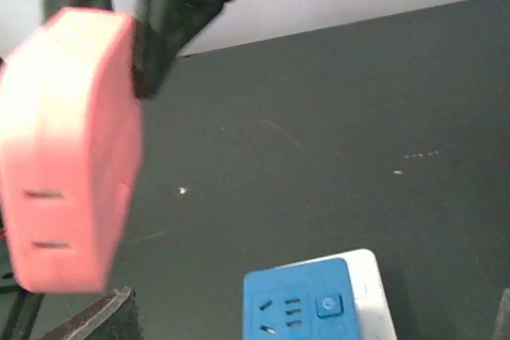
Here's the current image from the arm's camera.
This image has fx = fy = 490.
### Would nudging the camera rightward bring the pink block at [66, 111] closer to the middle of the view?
No.

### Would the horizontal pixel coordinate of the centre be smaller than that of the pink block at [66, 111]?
No.

